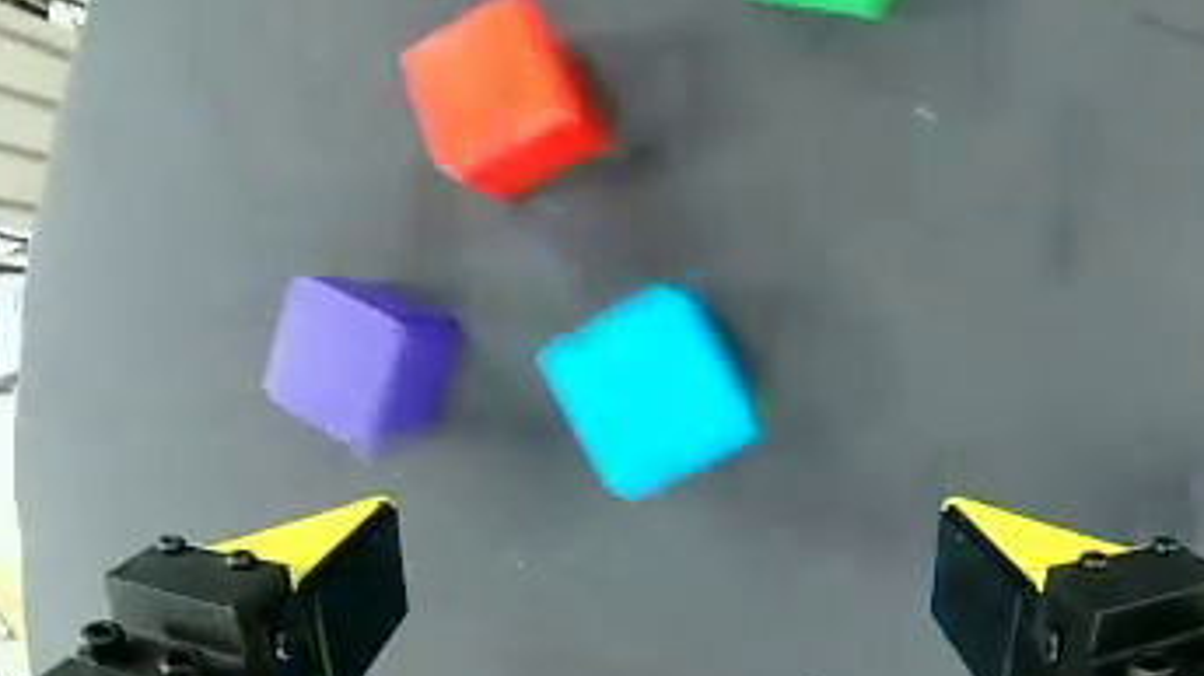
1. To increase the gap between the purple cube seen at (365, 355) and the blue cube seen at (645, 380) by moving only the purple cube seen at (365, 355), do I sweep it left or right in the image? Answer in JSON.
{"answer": "left"}
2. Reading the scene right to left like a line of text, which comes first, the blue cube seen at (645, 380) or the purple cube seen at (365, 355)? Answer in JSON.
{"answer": "the blue cube"}
